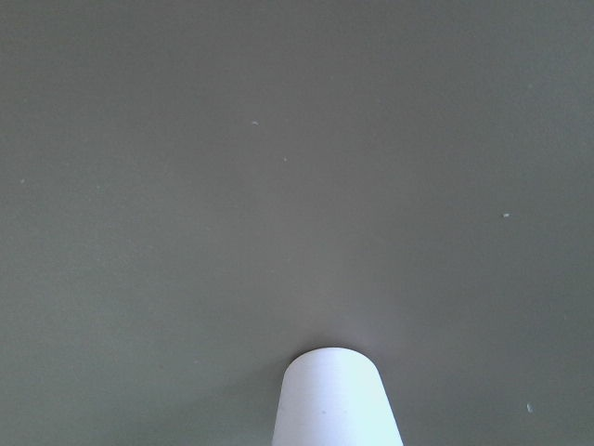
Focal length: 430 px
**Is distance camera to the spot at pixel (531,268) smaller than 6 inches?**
No

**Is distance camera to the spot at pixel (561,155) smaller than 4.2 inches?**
No

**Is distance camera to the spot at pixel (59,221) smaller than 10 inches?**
Yes

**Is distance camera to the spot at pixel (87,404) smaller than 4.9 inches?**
No

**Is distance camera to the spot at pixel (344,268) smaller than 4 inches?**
No

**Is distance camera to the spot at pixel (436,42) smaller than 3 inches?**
No

